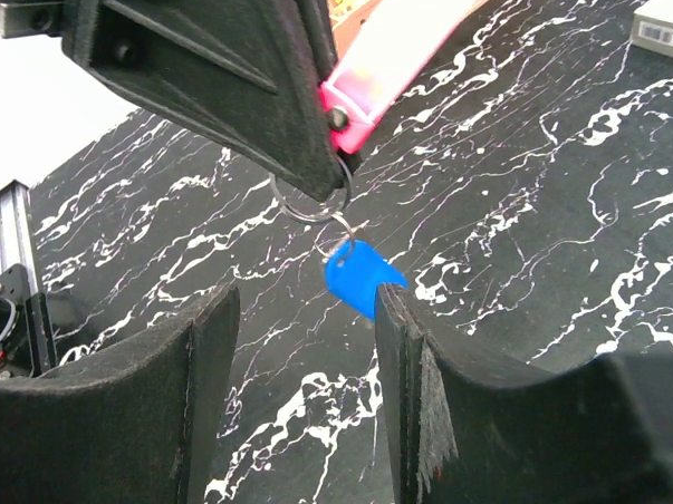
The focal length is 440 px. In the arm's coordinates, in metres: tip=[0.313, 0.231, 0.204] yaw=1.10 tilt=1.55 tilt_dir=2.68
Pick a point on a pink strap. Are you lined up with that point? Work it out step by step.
Pink strap: at (426, 1)
Spot straight below the gripper: (416, 429)
Offset right in the picture ≈ 0.058 m
Offset up in the picture ≈ 0.038 m
Picture right, in the arm's axes = (cos(yaw), sin(yaw)) = (cos(1.10), sin(1.10)) = (0.454, 0.891)
Picture up, in the arm's axes = (-sin(yaw), cos(yaw)) = (-0.891, 0.454)
Move = offset right * picture right + offset up * picture up = 0.058 * (0.454, 0.891) + 0.038 * (-0.891, 0.454) = (-0.008, 0.069) m
New position = tip + move = (0.313, 0.231) + (-0.008, 0.069) = (0.305, 0.300) m
Length of the move = sqrt((-0.008)^2 + 0.069^2) = 0.069 m
Lined up (within 0.02 m)? 0.069 >= 0.02, so no
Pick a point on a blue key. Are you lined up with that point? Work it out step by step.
Blue key: at (355, 274)
Spot straight below the gripper: (416, 429)
Offset right in the picture ≈ 0.016 m (measured in the arm's xy plane; from this camera angle, the point appears left of the landing spot)
Offset up in the picture ≈ 0.007 m
Picture right, in the arm's axes = (cos(yaw), sin(yaw)) = (cos(1.10), sin(1.10)) = (0.454, 0.891)
Picture up, in the arm's axes = (-sin(yaw), cos(yaw)) = (-0.891, 0.454)
Move = offset right * picture right + offset up * picture up = 0.016 * (0.454, 0.891) + 0.007 * (-0.891, 0.454) = (0.001, 0.017) m
New position = tip + move = (0.313, 0.231) + (0.001, 0.017) = (0.314, 0.248) m
Length of the move = sqrt(0.001^2 + 0.017^2) = 0.017 m
Lined up (within 0.02 m)? 0.017 < 0.02, so yes
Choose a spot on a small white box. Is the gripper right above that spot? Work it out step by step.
Small white box: at (660, 19)
Spot straight below the gripper: (416, 429)
Offset right in the picture ≈ 0.257 m
Offset up in the picture ≈ 0.287 m
Picture right, in the arm's axes = (cos(yaw), sin(yaw)) = (cos(1.10), sin(1.10)) = (0.454, 0.891)
Picture up, in the arm's axes = (-sin(yaw), cos(yaw)) = (-0.891, 0.454)
Move = offset right * picture right + offset up * picture up = 0.257 * (0.454, 0.891) + 0.287 * (-0.891, 0.454) = (-0.139, 0.359) m
New position = tip + move = (0.313, 0.231) + (-0.139, 0.359) = (0.174, 0.590) m
Length of the move = sqrt((-0.139)^2 + 0.359^2) = 0.385 m
Lined up (within 0.02 m)? 0.385 >= 0.02, so no
